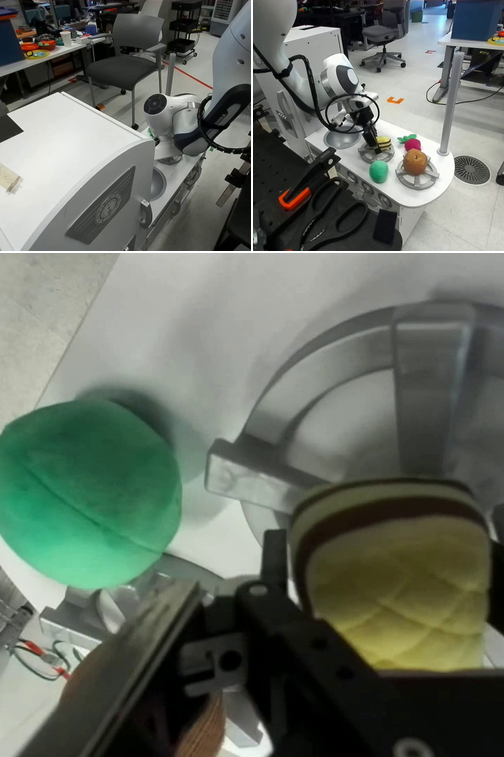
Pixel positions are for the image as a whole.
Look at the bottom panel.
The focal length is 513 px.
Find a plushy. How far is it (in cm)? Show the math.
Pixel: (405, 582)
Opposite edges: (291, 575), (490, 575)
Size in pixels = 490 - 291 = 199 px
Real size ≈ 5.2 cm
Depth = focal length · real size / size in pixels = 513 · 5.2 / 199 = 13.4 cm
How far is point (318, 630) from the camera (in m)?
0.10
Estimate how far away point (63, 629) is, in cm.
28.2
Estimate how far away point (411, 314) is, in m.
0.13
